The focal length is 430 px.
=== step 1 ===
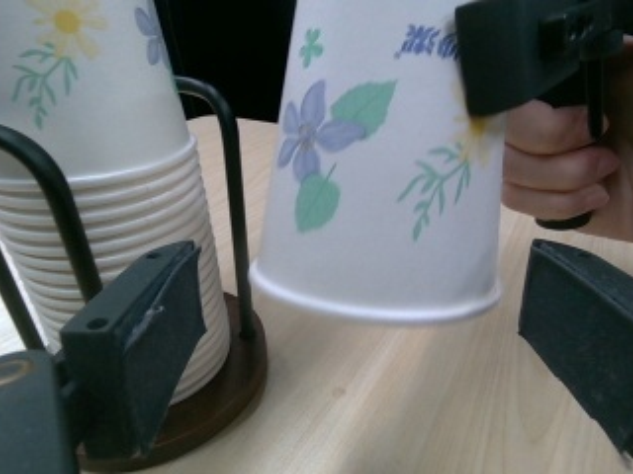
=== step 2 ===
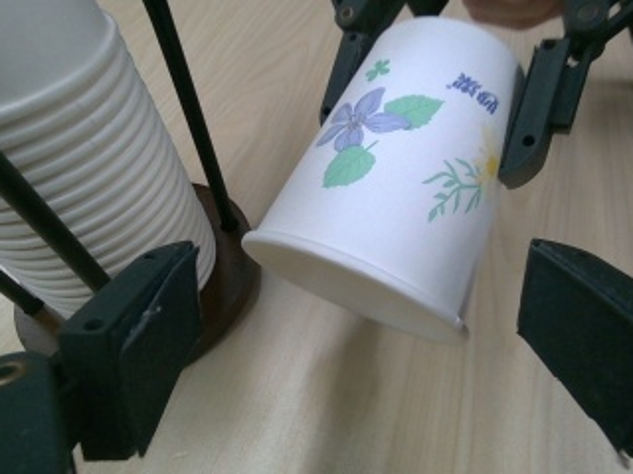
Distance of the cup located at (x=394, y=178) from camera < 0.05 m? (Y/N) N
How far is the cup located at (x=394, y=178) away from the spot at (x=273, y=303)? 0.105 m
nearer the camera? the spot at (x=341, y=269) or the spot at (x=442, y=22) the spot at (x=341, y=269)
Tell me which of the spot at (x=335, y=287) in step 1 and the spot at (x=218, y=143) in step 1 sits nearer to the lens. the spot at (x=335, y=287) in step 1
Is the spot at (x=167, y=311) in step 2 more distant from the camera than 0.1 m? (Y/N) N
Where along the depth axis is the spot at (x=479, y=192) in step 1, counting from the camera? 0.100 m
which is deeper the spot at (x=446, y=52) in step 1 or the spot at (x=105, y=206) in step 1 the spot at (x=105, y=206) in step 1
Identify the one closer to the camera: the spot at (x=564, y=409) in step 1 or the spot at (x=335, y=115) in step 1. the spot at (x=335, y=115) in step 1
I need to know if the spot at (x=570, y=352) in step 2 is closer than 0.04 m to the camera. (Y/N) N
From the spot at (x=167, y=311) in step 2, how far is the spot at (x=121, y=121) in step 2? 0.071 m
